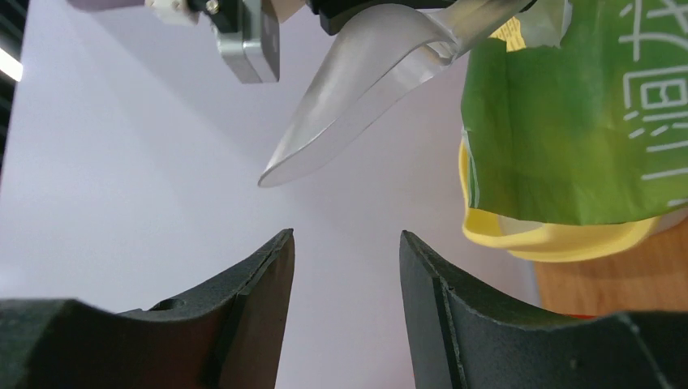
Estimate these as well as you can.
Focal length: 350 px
How far do I need to slide sideways to line up with the translucent scoop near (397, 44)? Answer in centimetres.

right by 2.7

Could you estimate how far the green bag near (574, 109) is from the fingertips of the gripper? Answer in centimetres.

17.6

For the next grasp on the pale yellow litter box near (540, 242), shift left or shift right?

right

